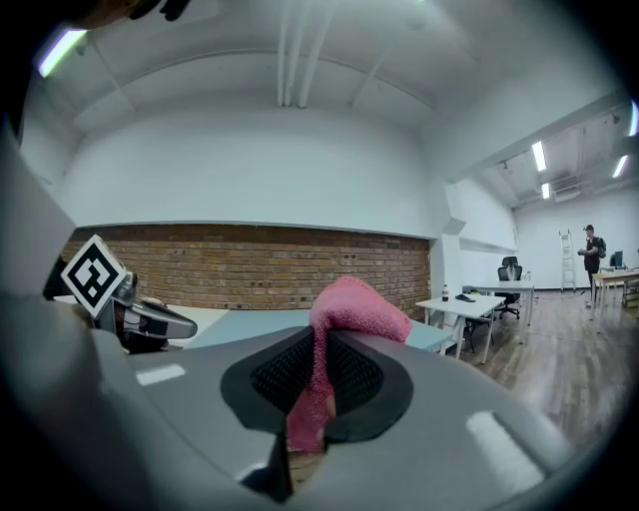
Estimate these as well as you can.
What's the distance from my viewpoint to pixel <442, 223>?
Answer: 1384 millimetres.
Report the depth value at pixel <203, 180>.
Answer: 950 millimetres.
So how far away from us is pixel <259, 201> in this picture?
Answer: 1051 millimetres.
